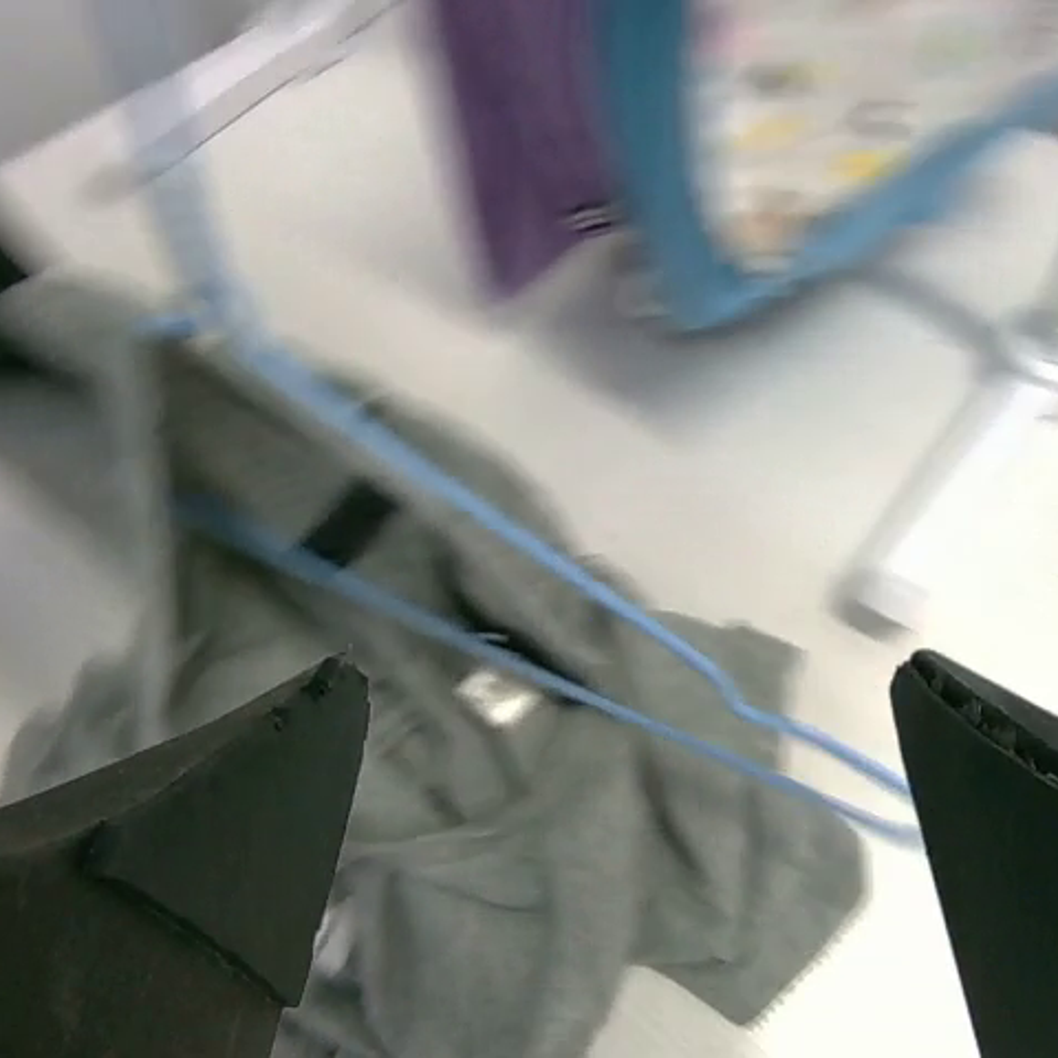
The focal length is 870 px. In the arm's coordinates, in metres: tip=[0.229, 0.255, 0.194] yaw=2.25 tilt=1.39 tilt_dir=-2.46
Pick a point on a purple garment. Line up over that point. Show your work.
Purple garment: pixel (519, 54)
Spot straight below the gripper: (637, 859)
Gap right in the image ≈ -0.044 m
Gap up in the image ≈ 0.284 m
Image right, in the arm's axes = (cos(yaw), sin(yaw)) = (cos(2.25), sin(2.25)) = (-0.628, 0.778)
Image up, in the arm's axes = (-sin(yaw), cos(yaw)) = (-0.778, -0.628)
Move = gap right × image right + gap up × image up = -0.044 × (-0.628, 0.778) + 0.284 × (-0.778, -0.628) = (-0.193, -0.213) m
Target = tip + move = (0.229, 0.255) + (-0.193, -0.213) = (0.036, 0.042) m
Length of the move = √((-0.193)² + (-0.213)²) = 0.287 m
Already lined up (within 0.02 m)? 0.287 ≥ 0.02, so no
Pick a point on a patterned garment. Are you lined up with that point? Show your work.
Patterned garment: pixel (821, 93)
Spot straight below the gripper: (637, 859)
Gap right in the image ≈ 0.067 m
Gap up in the image ≈ 0.229 m
Image right, in the arm's axes = (cos(yaw), sin(yaw)) = (cos(2.25), sin(2.25)) = (-0.628, 0.778)
Image up, in the arm's axes = (-sin(yaw), cos(yaw)) = (-0.778, -0.628)
Move = gap right × image right + gap up × image up = 0.067 × (-0.628, 0.778) + 0.229 × (-0.778, -0.628) = (-0.220, -0.092) m
Target = tip + move = (0.229, 0.255) + (-0.220, -0.092) = (0.009, 0.163) m
Length of the move = √((-0.220)² + (-0.092)²) = 0.238 m
Lined up (within 0.02 m)? 0.238 ≥ 0.02, so no
